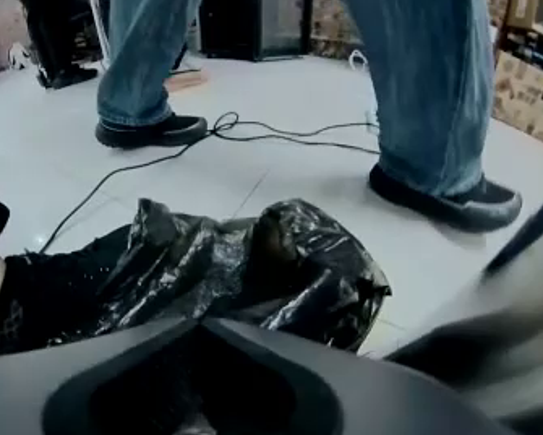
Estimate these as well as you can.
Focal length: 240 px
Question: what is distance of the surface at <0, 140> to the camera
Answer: 559mm.

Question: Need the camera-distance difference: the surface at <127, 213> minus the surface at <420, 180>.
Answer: -68mm.

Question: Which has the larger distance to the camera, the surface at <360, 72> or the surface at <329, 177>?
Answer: The surface at <360, 72>.

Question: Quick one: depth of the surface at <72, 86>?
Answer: 999mm.

